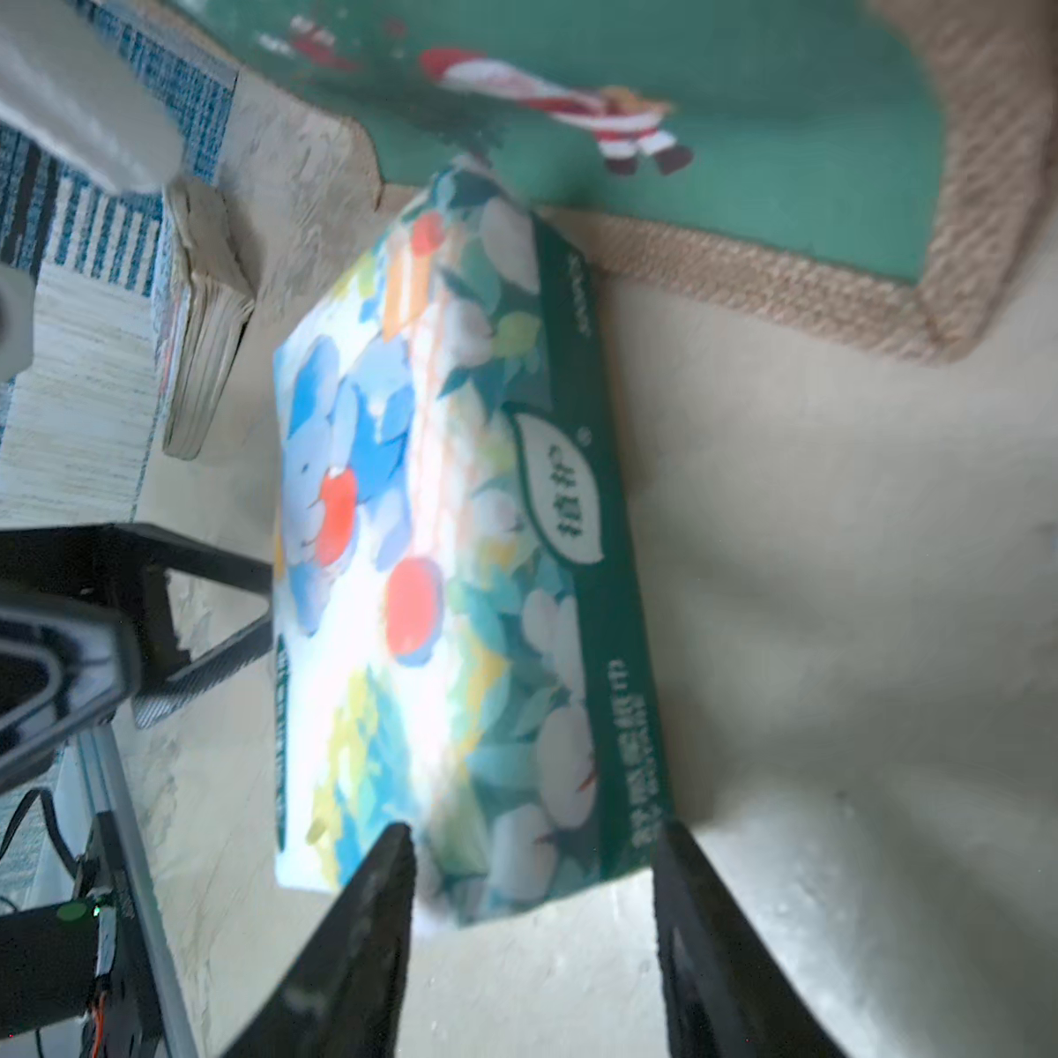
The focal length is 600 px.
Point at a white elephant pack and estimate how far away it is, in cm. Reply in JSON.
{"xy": [465, 696], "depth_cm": 10.7}
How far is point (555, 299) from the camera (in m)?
0.14
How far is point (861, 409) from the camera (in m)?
0.11
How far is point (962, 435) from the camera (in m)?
0.10
